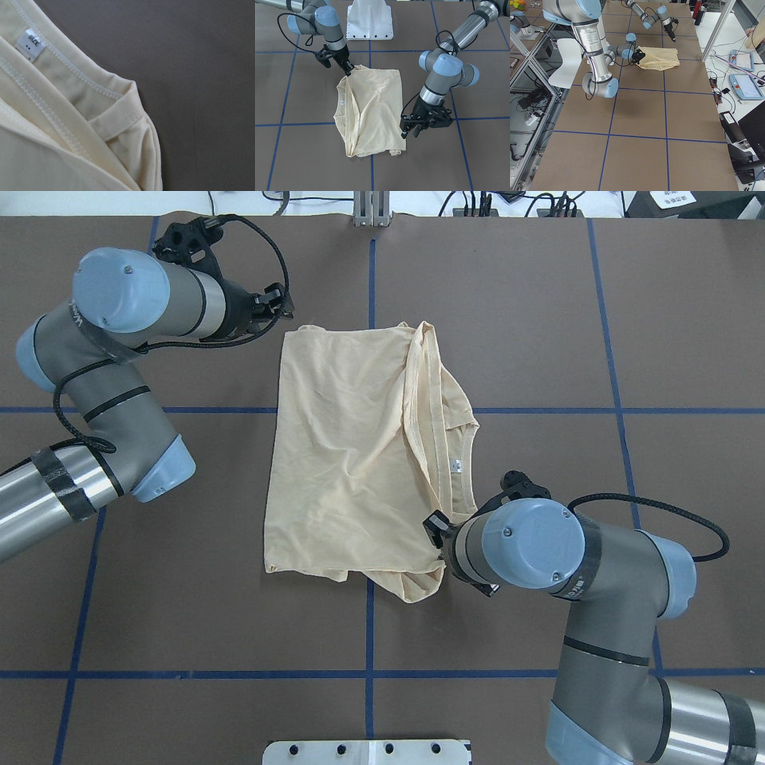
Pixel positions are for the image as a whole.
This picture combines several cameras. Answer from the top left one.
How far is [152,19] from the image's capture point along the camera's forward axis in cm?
16.9

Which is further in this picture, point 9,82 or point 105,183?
point 9,82

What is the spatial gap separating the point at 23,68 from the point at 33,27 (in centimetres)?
3.2

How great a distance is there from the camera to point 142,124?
0.167m

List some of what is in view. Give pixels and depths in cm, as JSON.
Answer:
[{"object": "cloth", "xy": [32, 135], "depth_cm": 17.9}]

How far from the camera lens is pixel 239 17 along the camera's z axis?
158 mm

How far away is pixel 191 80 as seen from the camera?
0.538 feet

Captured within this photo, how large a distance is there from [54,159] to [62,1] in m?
0.117

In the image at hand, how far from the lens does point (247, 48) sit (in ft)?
0.515

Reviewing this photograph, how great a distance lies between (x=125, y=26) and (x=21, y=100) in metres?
0.096

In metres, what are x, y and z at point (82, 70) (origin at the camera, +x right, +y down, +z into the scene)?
(-0.032, -0.019, 0.178)

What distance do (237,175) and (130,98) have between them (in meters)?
0.083

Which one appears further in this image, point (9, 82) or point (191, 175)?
point (9, 82)

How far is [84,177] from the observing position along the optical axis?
171mm

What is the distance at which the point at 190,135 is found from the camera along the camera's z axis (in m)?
0.164

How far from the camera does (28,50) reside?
0.187 metres

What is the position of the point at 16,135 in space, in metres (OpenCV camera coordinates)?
(-0.084, 0.031, 0.188)
